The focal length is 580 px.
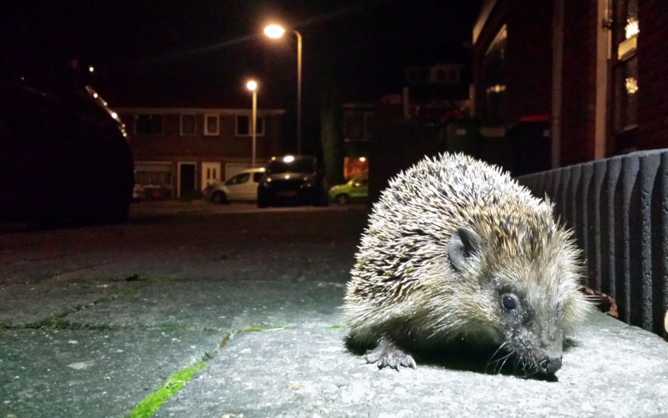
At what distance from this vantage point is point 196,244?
20.3 feet

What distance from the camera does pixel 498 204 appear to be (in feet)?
7.60

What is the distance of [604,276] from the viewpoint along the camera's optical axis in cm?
302

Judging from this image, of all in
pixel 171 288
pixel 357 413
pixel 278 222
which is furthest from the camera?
pixel 278 222

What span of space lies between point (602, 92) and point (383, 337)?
17.2 feet

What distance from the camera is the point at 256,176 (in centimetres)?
2889

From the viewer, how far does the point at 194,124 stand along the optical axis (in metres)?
38.5

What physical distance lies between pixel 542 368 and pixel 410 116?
813 inches

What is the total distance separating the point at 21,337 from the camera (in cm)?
236

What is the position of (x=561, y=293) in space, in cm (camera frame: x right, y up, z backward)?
(81, -30, -206)

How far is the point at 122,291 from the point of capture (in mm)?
3447

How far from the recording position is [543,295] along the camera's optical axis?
1.99 m

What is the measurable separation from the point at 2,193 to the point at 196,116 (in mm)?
32803

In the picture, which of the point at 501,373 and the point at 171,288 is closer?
the point at 501,373

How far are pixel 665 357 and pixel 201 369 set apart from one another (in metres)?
1.70

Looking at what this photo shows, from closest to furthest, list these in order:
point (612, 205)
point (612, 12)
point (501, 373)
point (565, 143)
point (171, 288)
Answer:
point (501, 373) → point (612, 205) → point (171, 288) → point (612, 12) → point (565, 143)

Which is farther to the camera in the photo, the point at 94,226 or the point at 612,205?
the point at 94,226

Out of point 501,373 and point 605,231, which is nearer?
point 501,373

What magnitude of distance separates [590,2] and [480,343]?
5.58 metres

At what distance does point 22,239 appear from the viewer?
621cm

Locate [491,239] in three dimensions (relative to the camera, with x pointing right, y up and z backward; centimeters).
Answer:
(58, -11, -213)

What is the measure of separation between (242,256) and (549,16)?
715 cm

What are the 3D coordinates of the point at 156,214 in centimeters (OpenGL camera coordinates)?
(-390, -12, -1269)
